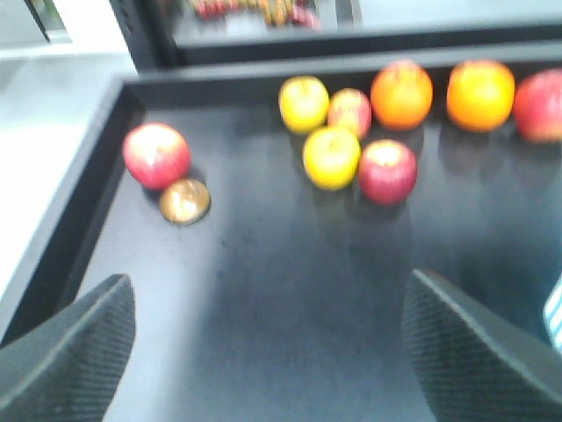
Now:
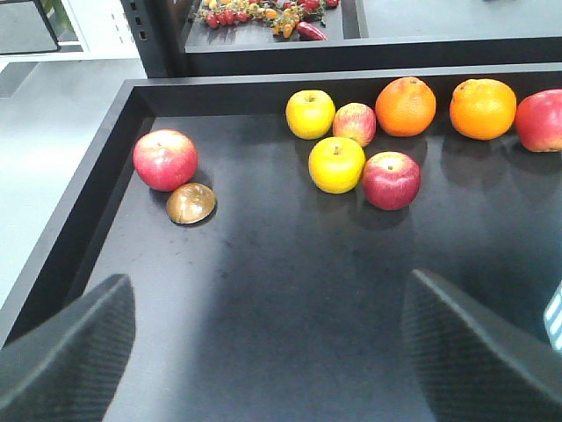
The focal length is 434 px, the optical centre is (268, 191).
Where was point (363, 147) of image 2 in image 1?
[359, 138]
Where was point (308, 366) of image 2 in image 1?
[306, 365]
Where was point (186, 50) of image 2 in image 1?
[176, 42]
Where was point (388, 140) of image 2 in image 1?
[384, 130]
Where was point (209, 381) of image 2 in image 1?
[206, 383]
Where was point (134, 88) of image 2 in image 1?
[124, 85]
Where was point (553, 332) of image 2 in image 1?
[553, 329]
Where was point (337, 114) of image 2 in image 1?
[332, 104]
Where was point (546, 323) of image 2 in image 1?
[546, 319]
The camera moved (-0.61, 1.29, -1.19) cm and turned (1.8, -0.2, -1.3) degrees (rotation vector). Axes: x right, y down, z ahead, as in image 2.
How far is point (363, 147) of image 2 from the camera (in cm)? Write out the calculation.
Same point in image 1: (359, 138)
Lens distortion: small
Corrected for the turn = (359, 138) rotated by (-1.8, 0.2, 1.3) degrees = (361, 154)
Disparity in y = 154 - 147 = 7 px, too small to triangulate
Estimated depth: about 70.6 cm
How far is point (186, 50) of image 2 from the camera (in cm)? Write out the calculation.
Same point in image 1: (176, 42)
Lens distortion: small
Corrected for the turn = (176, 42) rotated by (-1.8, 0.2, 1.3) degrees = (182, 55)
Disparity in y = 55 - 50 = 5 px, too small to triangulate
Estimated depth: about 83.1 cm
